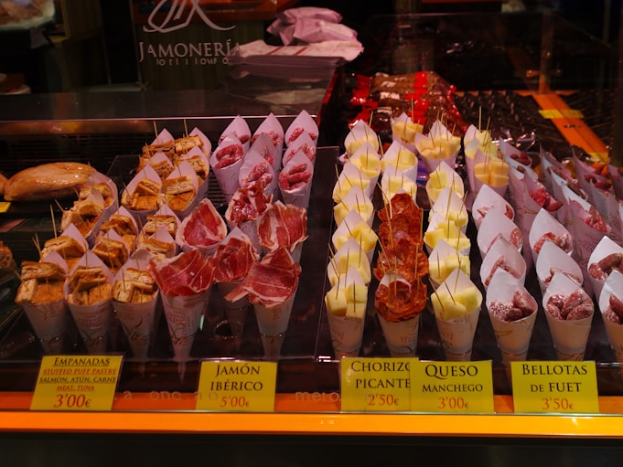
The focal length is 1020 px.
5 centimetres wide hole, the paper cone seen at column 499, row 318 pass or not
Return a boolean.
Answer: false
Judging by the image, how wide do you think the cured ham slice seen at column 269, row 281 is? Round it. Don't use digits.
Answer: seven centimetres
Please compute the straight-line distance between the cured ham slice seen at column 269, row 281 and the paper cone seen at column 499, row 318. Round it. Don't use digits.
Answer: thirty-five centimetres
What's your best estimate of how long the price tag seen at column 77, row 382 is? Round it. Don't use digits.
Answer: thirteen centimetres
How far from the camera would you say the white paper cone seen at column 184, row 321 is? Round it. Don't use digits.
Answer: one hundred fifty-three centimetres
